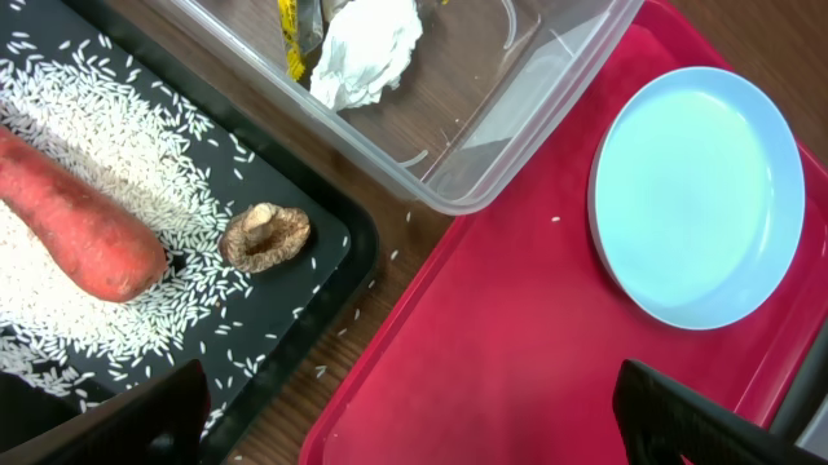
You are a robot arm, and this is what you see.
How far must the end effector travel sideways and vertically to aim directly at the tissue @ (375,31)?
left: 2.1 centimetres and up: 7.1 centimetres
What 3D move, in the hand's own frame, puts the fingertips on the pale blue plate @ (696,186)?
right: 21.3 centimetres, down: 3.4 centimetres and forward: 22.8 centimetres
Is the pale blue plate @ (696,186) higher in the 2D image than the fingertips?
yes
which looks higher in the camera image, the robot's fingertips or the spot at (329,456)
the robot's fingertips
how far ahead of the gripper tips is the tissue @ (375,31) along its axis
about 17.9 centimetres
